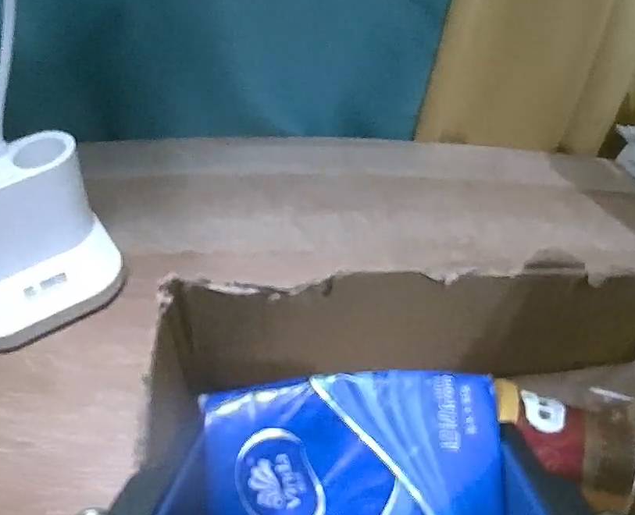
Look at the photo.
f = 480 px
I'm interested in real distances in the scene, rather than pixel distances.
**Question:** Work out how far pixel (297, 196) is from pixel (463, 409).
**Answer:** About 26.6 cm, straight-line.

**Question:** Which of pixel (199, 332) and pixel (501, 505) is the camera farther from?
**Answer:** The more distant is pixel (199, 332).

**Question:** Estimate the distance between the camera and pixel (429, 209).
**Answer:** I'd say 35.7 cm.

